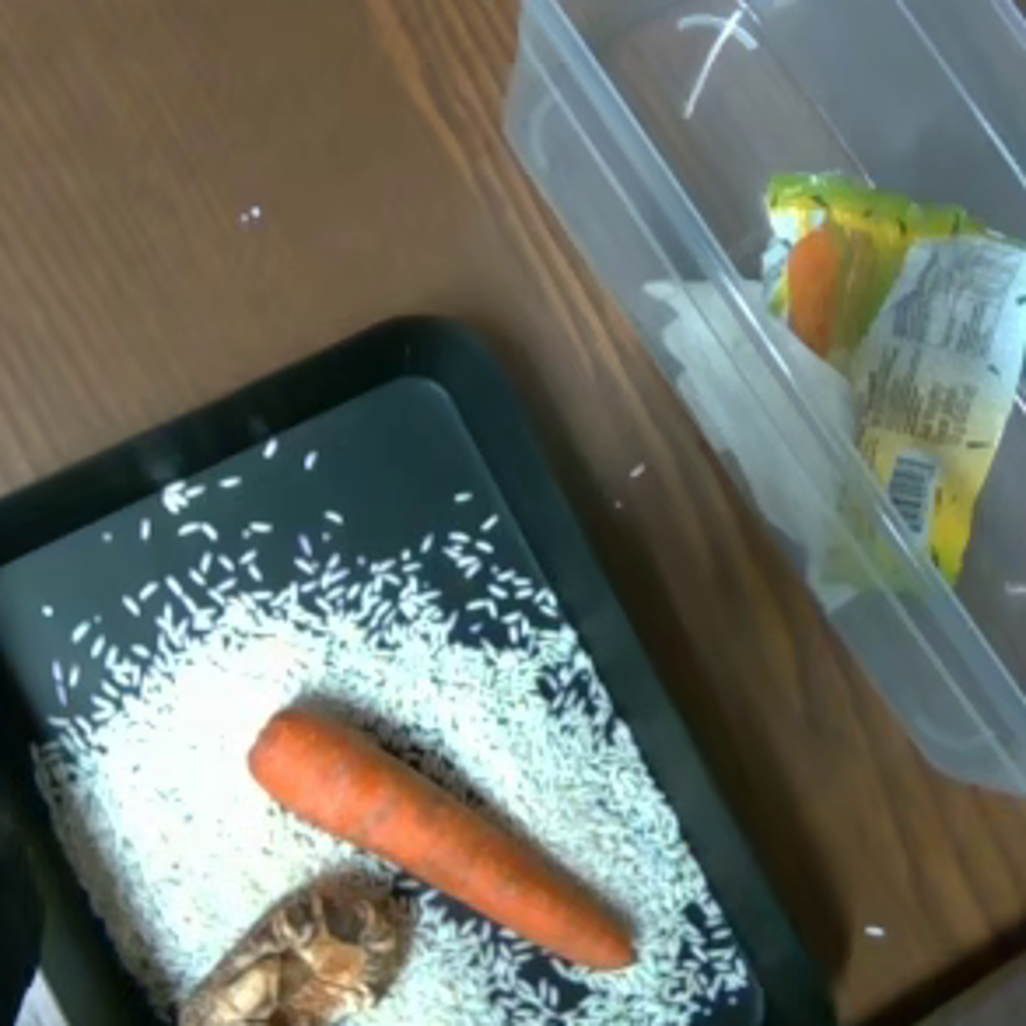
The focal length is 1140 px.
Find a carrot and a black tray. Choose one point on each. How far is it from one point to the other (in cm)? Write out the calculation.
Carrot: pixel (327, 768), depth: about 33.2 cm
Black tray: pixel (411, 369), depth: about 37.9 cm
Offset in the image plane: about 12.2 cm
Depth offset = 37.9 - 33.2 = 4.7 cm
Straight-line distance = sqrt(offset in the image plane^2 + depth offset^2) = sqrt(12.2^2 + 4.7^2) = 13.1 cm
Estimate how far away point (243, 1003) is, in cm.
32.4
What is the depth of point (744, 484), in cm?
40.4
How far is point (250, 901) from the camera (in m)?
0.346
